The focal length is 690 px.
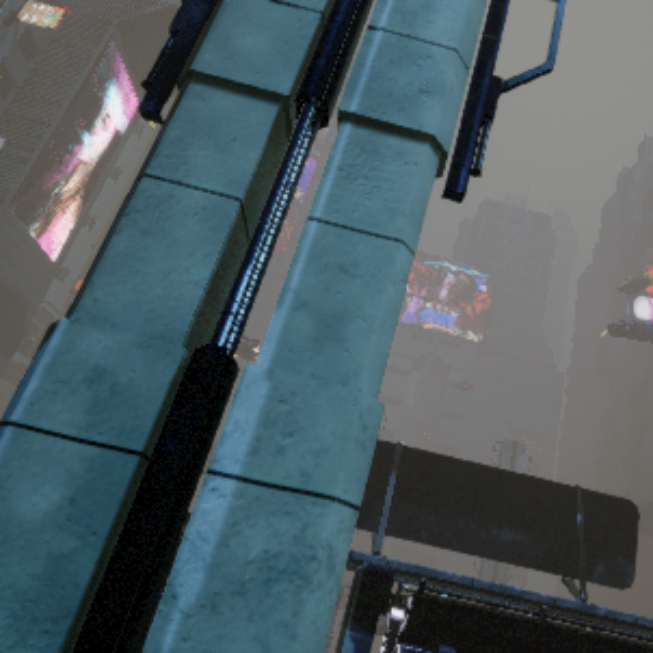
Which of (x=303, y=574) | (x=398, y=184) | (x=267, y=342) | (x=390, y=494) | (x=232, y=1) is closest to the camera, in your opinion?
(x=303, y=574)

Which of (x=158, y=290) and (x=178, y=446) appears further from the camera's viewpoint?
(x=158, y=290)

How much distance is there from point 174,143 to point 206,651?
10.6 feet

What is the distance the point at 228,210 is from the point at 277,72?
1.23 m

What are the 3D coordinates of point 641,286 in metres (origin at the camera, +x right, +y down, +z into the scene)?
(30.59, -3.81, 62.97)

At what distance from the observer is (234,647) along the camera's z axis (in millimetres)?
4039

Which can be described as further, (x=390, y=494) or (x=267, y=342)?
(x=390, y=494)

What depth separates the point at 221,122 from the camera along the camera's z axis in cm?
520

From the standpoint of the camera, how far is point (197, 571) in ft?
13.7

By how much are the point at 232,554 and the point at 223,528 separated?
0.15m

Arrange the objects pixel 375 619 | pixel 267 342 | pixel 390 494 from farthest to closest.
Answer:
pixel 390 494
pixel 375 619
pixel 267 342

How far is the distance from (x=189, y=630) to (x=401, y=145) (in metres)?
3.36

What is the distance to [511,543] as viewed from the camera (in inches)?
652

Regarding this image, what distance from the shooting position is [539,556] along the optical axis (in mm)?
16436

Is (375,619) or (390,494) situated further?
(390,494)

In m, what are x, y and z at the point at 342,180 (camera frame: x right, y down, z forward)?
(0.14, -1.08, 5.03)

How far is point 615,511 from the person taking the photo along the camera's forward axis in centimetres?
1672

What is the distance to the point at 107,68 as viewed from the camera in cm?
5946

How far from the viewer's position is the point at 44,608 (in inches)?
163

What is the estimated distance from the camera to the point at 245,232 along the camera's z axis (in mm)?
5381

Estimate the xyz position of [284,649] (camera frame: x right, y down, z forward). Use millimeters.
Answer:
(-172, 1677, 4026)

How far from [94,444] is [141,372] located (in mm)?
458

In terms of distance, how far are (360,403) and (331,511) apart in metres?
0.64
